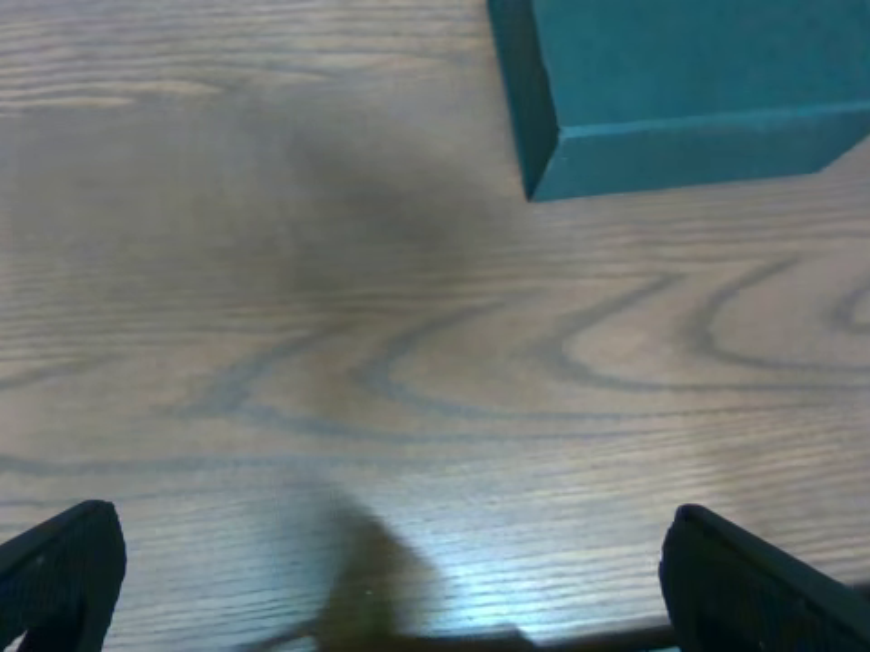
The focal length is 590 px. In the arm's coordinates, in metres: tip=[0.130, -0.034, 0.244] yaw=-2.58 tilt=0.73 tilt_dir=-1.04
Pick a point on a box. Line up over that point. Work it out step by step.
Box: at (671, 93)
Spot straight below the gripper: (374, 502)
Gap right in the image ≈ 0.159 m
Gap up in the image ≈ 0.215 m
Image right, in the arm's axes = (cos(yaw), sin(yaw)) = (cos(-2.58), sin(-2.58)) = (-0.846, -0.533)
Image up, in the arm's axes = (-sin(yaw), cos(yaw)) = (0.533, -0.846)
Move = gap right × image right + gap up × image up = 0.159 × (-0.846, -0.533) + 0.215 × (0.533, -0.846) = (-0.020, -0.267) m
Target = tip + move = (0.130, -0.034) + (-0.020, -0.267) = (0.110, -0.301) m
Length of the move = √((-0.020)² + (-0.267)²) = 0.268 m
Lined up before the move (within 0.02 m)? 0.268 ≥ 0.02, so no
